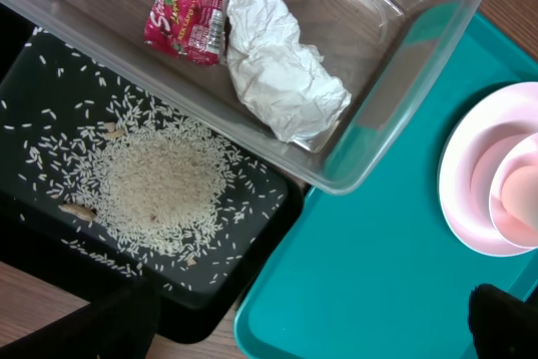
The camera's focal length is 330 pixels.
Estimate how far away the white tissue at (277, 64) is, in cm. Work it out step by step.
Actual span ≈ 6.5 cm
Opposite edges: (238, 93), (304, 45)
Span in pixels = √((304 − 238)² + (93 − 45)²) = 82 px
Distance from the camera = focal length × actual span ÷ span in pixels = 330 × 6.5 ÷ 82 = 26.2 cm
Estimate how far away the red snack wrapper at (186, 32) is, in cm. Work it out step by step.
Actual span ≈ 5.8 cm
Opposite edges: (145, 32), (222, 32)
Span in pixels = 222 − 145 = 77 px
Distance from the camera = focal length × actual span ÷ span in pixels = 330 × 5.8 ÷ 77 = 24.9 cm
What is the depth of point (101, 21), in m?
0.262
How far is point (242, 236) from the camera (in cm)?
32.4
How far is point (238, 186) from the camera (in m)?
0.311
